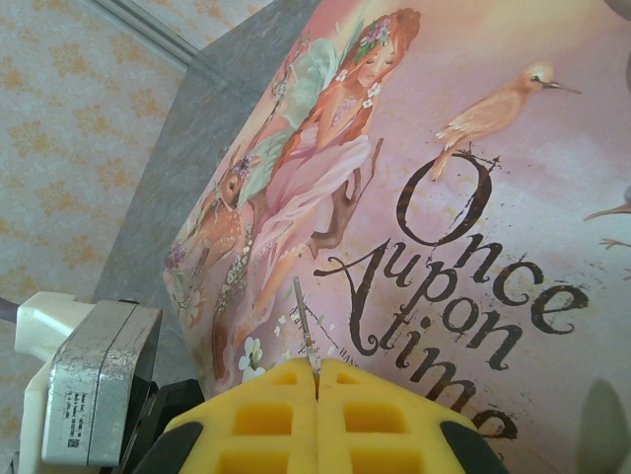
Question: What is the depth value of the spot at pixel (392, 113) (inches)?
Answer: About 5.2 inches from the camera.

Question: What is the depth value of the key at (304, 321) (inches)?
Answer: About 5.0 inches from the camera.

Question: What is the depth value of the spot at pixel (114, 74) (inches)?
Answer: About 25.9 inches from the camera.

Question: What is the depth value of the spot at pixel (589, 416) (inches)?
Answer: About 2.6 inches from the camera.

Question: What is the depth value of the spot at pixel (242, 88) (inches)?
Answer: About 18.3 inches from the camera.

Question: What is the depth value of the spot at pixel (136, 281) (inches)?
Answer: About 19.2 inches from the camera.

